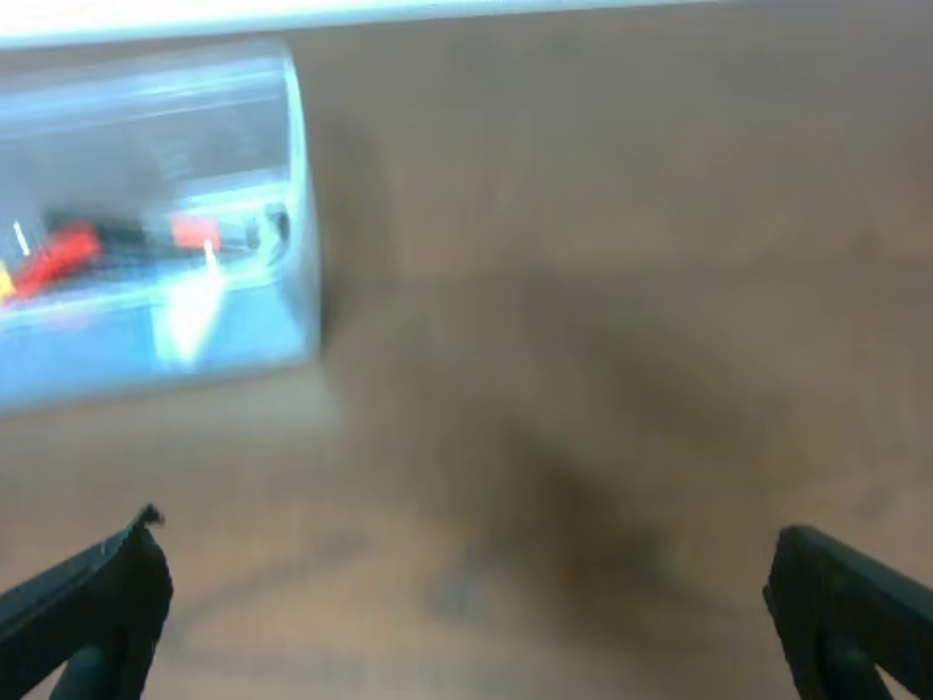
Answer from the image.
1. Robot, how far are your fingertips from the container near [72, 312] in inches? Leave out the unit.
11.5
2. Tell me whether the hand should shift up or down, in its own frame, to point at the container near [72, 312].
down
